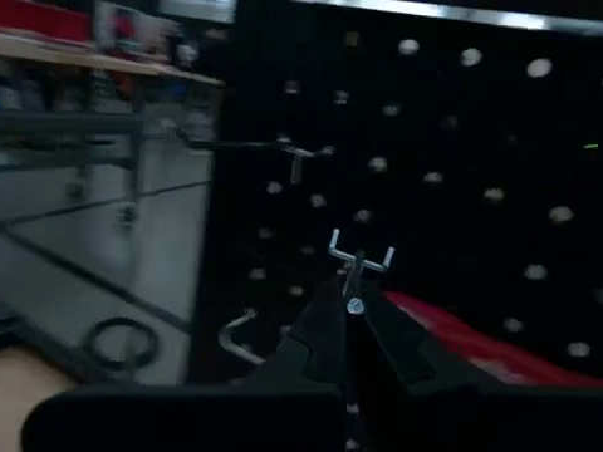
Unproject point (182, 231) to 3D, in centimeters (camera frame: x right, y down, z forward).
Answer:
(-82.0, 4.0, 280.6)

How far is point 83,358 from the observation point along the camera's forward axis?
414mm

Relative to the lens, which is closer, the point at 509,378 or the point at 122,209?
the point at 509,378

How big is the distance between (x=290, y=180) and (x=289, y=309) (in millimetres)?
91

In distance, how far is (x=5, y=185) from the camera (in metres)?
2.96

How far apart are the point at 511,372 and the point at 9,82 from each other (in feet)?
9.55

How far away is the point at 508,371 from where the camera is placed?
19.1cm

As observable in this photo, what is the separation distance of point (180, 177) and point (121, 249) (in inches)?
60.87

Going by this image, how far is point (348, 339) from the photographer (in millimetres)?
87

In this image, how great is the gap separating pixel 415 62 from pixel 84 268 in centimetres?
228.6

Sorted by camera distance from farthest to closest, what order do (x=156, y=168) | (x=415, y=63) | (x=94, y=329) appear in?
1. (x=156, y=168)
2. (x=94, y=329)
3. (x=415, y=63)

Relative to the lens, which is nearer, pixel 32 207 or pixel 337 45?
pixel 337 45

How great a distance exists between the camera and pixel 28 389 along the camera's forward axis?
0.38 m

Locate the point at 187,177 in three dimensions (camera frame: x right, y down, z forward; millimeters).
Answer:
(-1087, -461, 3882)

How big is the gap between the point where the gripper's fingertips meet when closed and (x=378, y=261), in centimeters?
14.5

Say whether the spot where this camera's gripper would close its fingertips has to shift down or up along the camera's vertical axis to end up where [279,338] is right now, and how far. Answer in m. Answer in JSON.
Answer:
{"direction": "down", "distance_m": 0.063}

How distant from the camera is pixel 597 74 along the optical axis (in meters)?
0.18

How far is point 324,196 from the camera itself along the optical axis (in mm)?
259

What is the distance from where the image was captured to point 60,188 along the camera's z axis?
318.3cm

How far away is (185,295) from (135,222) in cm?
101.2

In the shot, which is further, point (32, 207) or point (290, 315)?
point (32, 207)

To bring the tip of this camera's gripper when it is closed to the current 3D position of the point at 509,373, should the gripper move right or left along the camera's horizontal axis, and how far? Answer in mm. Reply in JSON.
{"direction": "right", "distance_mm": 88}

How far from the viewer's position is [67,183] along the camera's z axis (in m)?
3.20

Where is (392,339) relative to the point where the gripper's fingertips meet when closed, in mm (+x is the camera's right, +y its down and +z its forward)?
(6, 1, -38)

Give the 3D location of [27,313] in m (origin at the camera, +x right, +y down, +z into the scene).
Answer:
(-1.174, 0.374, 1.714)

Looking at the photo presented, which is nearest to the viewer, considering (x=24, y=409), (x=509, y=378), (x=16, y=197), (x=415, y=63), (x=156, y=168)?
(x=509, y=378)

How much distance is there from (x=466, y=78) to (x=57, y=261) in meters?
2.39
